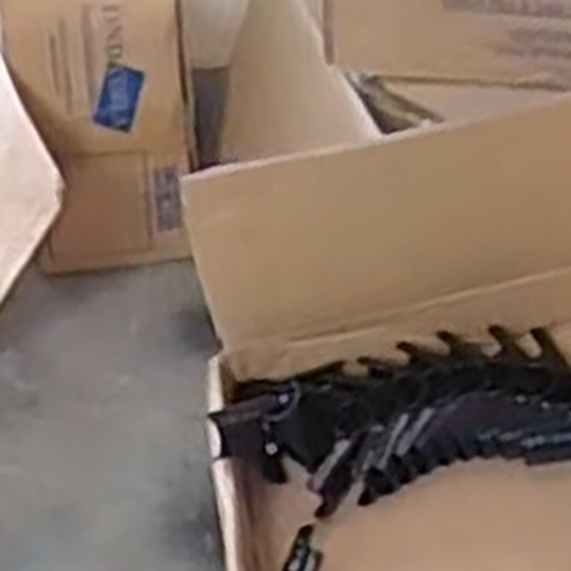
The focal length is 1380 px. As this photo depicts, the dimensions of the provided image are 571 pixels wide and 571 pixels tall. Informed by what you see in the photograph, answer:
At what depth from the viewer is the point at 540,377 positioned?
36.89 inches

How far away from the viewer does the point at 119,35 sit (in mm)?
1093

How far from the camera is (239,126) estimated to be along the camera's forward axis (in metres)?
1.216

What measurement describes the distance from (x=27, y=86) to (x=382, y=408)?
39.9 centimetres

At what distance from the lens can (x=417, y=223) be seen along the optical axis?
95.0cm

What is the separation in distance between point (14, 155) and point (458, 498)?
1.406ft

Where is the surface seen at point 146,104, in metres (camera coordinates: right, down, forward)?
(-0.111, -0.144, 1.136)

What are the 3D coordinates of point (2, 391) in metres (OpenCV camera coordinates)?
(-0.225, 0.085, 1.115)

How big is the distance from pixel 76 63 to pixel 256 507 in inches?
15.60

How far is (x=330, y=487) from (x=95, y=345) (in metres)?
0.337

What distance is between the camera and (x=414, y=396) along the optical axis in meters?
0.935

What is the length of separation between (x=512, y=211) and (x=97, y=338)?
401mm

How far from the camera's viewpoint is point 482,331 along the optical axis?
100.1cm

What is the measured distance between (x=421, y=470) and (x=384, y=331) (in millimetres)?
124

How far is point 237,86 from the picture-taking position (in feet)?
4.001

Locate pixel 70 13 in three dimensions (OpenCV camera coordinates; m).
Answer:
(-0.160, -0.203, 1.078)

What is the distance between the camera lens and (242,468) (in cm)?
92.9

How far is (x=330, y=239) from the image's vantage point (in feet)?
3.076
